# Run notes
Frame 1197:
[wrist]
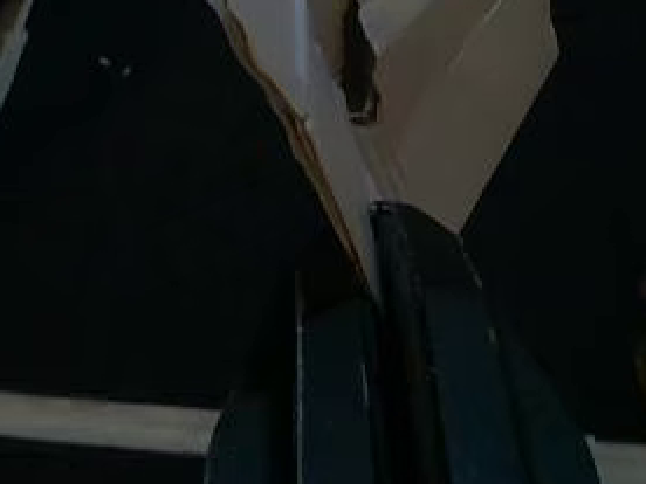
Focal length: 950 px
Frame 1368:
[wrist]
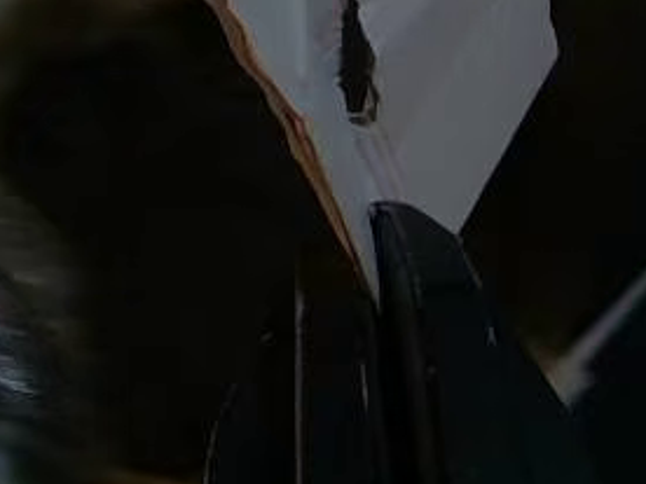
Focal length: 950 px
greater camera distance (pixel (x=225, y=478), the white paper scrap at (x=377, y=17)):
white paper scrap at (x=377, y=17)
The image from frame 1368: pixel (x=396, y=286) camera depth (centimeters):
9
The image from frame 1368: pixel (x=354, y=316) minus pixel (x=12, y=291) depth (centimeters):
-23
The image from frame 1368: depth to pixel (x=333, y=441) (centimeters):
8
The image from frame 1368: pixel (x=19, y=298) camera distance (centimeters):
32
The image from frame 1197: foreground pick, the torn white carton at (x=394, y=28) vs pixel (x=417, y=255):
pixel (x=417, y=255)
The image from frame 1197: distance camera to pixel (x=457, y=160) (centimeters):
15
